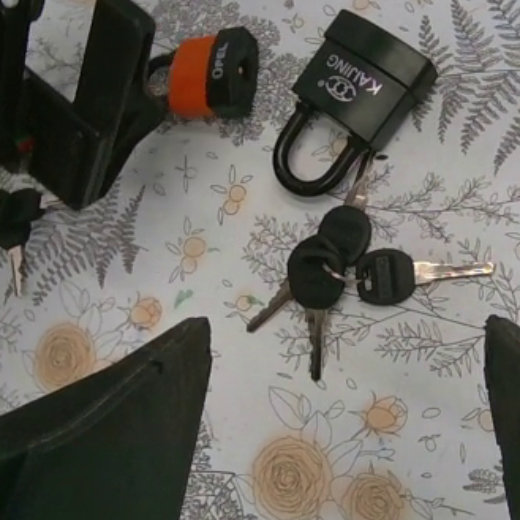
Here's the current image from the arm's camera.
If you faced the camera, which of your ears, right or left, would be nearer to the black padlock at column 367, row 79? left
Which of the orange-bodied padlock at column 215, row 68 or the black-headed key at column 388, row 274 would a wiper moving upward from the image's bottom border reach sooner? the black-headed key
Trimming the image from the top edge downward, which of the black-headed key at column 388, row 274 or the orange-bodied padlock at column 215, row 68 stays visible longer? the black-headed key
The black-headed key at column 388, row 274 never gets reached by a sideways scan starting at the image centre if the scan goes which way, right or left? left
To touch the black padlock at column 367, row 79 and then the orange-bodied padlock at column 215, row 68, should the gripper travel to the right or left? left
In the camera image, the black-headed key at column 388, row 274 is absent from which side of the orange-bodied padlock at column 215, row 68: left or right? left
